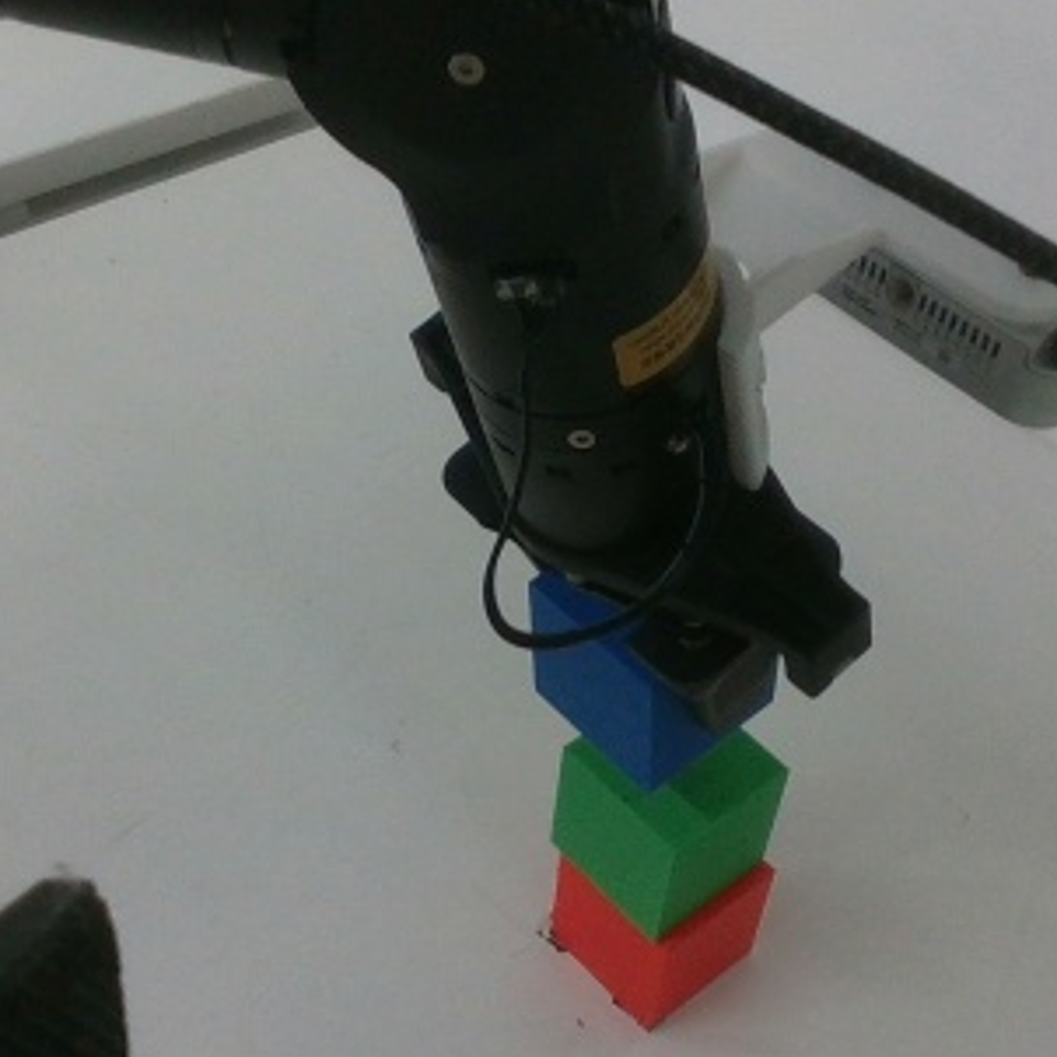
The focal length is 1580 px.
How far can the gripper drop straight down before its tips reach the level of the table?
About 15.0 inches
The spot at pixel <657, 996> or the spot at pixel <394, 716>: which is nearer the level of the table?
The spot at pixel <394, 716>
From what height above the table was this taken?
About 19.2 inches
